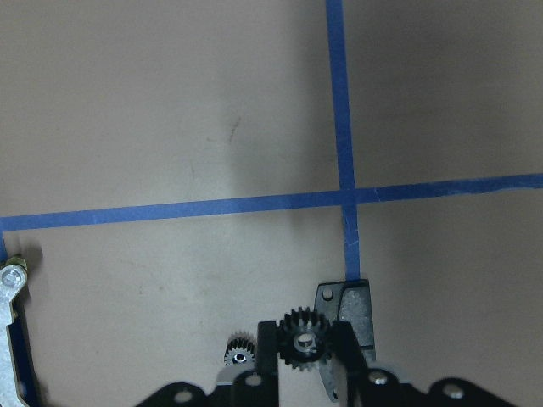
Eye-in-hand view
From the surface at <110, 394>, how far is the surface at <17, 367>? Tell me briefly.
=> Roughly 2.6 inches in a straight line.
What's the length of the vector from the surface at <100, 238> to the surface at <58, 152>? Answer in a sentence.
=> They're about 2.5 inches apart.
For this image, determine the depth of the surface at <110, 394>. Answer in a sentence.
=> It's about 11.4 inches away.
What's the camera depth reading for the surface at <99, 93>? Tell me briefly.
=> Maybe 9.9 inches.
I want to know how far the surface at <17, 367> is from the camera. Tell me briefly.
=> 10.8 inches.
I want to know how far the surface at <100, 238> is from the camera. Answer in a sentence.
=> I'd say 10.6 inches.
